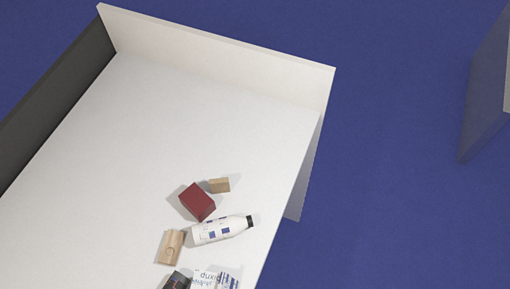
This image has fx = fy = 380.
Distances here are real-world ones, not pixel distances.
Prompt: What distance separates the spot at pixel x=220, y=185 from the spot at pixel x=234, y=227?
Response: 11.8 centimeters

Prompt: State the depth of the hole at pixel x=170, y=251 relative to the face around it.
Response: 0.6 centimeters

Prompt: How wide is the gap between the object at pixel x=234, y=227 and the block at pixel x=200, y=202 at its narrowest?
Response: 1.0 centimeters

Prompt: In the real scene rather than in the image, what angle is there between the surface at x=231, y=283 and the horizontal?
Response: 69 deg

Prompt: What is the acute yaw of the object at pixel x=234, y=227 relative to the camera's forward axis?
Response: 77 deg

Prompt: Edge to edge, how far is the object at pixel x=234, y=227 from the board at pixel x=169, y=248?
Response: 2.1 centimeters

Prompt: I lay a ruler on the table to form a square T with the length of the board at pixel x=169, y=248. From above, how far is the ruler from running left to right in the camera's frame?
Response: 13 deg

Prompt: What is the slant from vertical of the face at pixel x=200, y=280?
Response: 90 deg

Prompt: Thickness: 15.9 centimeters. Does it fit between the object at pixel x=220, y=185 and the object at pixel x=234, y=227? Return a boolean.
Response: false

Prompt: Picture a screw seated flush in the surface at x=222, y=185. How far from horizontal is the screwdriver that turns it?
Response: 1 deg

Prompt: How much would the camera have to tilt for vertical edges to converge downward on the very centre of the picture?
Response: 32 deg

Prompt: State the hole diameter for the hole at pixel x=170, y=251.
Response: 2.2 centimeters

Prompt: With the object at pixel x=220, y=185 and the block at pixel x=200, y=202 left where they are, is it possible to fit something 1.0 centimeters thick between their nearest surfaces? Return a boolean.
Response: true

